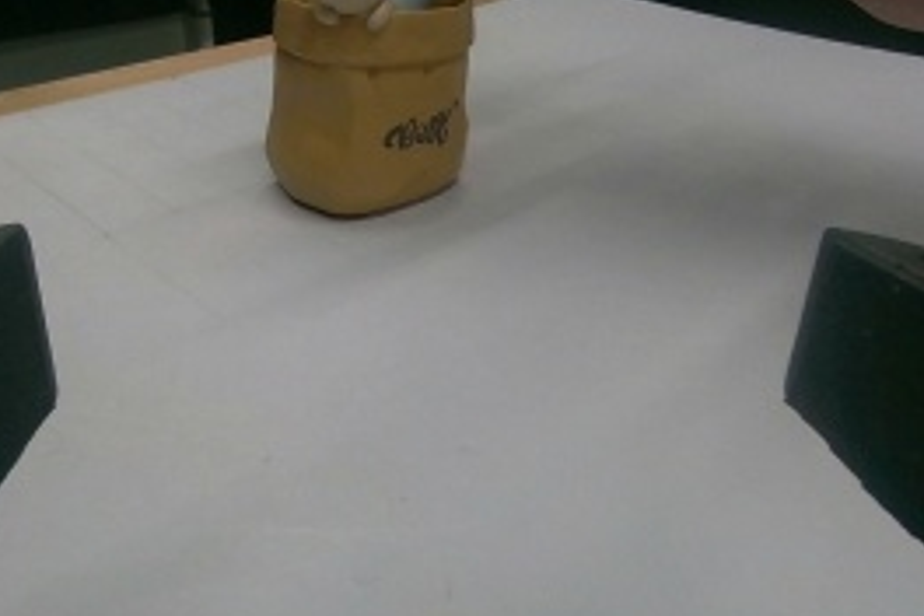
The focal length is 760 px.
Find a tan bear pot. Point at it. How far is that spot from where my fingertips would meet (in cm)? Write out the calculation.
Where the fingertips would meet: at (416, 269), depth ≈ 10.8 cm
Tan bear pot: at (369, 117), depth ≈ 28.0 cm
Forward = object depth - fingertip depth = 28.0 - 10.8 = 17.2 cm
Right of the fingertips ≈ -1.0 cm
Down from the fingertips ≈ -6.4 cm
Straight-line distance = √(forward² + right² + down²) = √(17.2² + (-1.0)² + (-6.4)²) = 18.4 cm
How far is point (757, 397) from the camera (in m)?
0.22
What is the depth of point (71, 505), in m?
0.18
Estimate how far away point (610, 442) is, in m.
0.20
